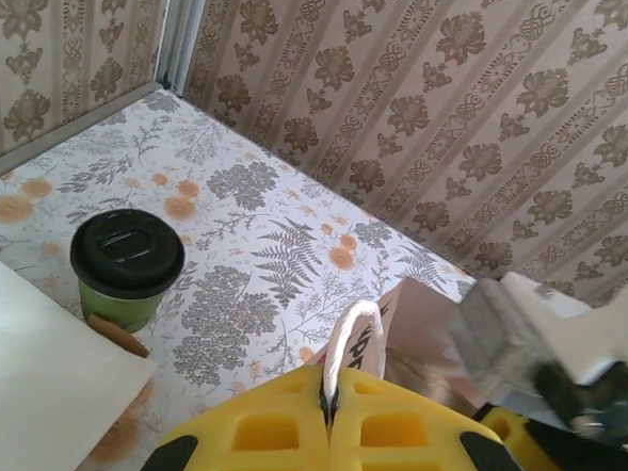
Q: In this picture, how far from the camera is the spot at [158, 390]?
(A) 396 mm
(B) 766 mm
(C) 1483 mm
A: (A) 396 mm
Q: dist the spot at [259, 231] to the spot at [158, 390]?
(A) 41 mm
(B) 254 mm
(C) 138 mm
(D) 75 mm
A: (B) 254 mm
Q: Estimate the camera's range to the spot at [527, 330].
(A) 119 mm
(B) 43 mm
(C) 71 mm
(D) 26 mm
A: (A) 119 mm
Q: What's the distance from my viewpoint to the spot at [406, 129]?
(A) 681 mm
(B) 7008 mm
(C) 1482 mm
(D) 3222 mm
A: (A) 681 mm
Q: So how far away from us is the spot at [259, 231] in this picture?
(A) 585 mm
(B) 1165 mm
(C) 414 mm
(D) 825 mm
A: (A) 585 mm
